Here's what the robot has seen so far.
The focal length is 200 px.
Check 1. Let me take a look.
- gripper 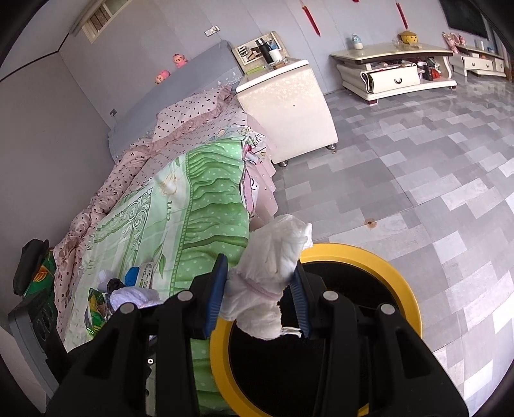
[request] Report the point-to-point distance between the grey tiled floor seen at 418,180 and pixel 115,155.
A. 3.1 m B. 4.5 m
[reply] A
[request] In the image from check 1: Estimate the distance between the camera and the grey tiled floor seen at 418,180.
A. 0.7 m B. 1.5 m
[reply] A
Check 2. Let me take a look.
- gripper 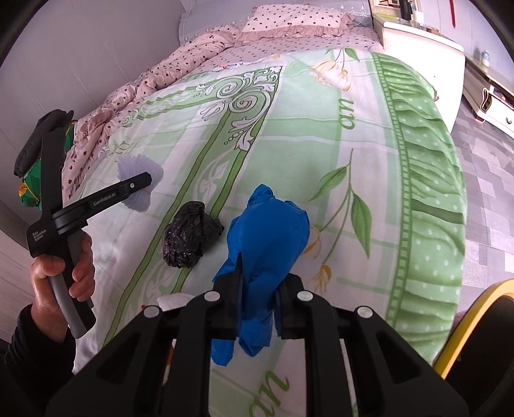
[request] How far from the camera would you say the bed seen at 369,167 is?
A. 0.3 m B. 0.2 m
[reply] B
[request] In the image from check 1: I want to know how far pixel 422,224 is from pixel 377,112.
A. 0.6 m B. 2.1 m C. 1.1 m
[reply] C
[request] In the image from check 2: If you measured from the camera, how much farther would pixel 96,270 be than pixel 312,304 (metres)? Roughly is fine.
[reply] 0.2 m.
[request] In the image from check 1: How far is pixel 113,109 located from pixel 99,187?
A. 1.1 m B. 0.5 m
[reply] A
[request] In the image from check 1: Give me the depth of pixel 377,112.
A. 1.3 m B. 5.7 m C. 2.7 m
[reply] A
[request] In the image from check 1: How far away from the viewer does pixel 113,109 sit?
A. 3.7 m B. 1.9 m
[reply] B
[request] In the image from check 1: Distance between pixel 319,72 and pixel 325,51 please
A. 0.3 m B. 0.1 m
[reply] A
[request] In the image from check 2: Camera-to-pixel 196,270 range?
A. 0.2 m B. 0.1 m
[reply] A
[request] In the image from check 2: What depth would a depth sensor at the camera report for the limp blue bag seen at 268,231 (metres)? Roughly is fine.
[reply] 0.1 m.
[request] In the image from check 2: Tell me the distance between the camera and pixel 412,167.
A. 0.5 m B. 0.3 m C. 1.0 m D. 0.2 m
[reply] D
